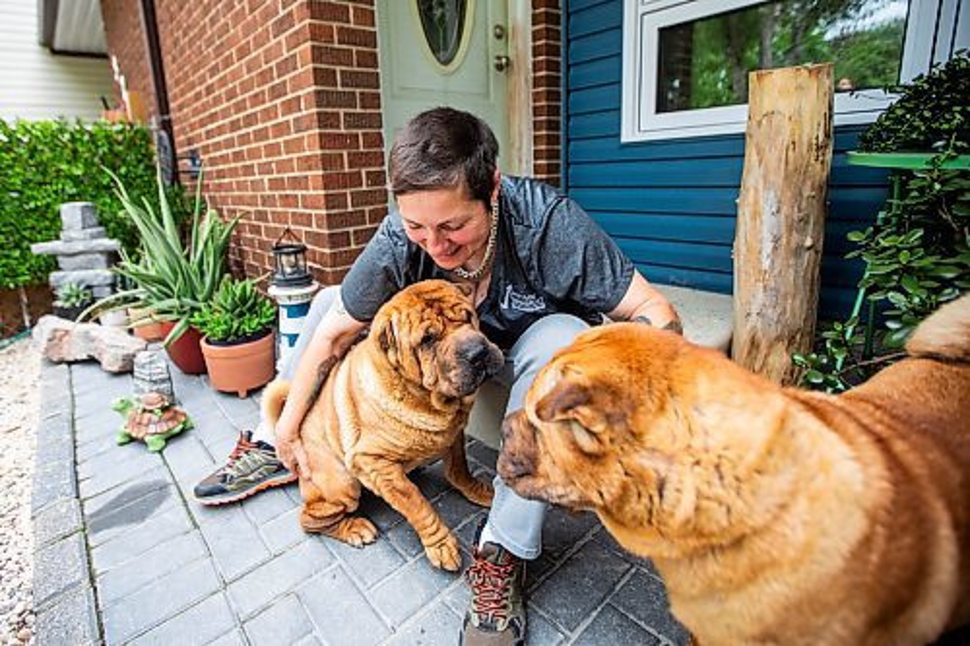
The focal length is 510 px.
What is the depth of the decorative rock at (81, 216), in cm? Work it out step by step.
Endpoints: (60, 217), (97, 217)
True size ~ 36.8 cm
Size in the image = 97 - 60 = 37 px
Distance from the camera = focal length * true size / size in the image = 510 * 36.8 / 37 = 507.2 cm
